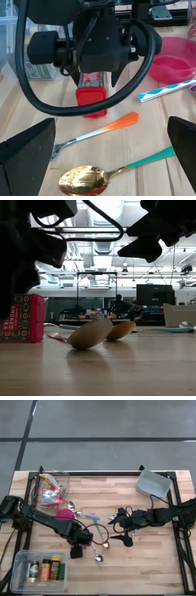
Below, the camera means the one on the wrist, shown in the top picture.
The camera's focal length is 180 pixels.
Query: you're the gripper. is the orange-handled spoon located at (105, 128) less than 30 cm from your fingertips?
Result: yes
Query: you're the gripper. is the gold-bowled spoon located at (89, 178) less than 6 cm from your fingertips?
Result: no
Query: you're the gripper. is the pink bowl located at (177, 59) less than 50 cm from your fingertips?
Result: yes
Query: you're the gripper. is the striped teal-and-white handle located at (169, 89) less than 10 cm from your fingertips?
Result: no
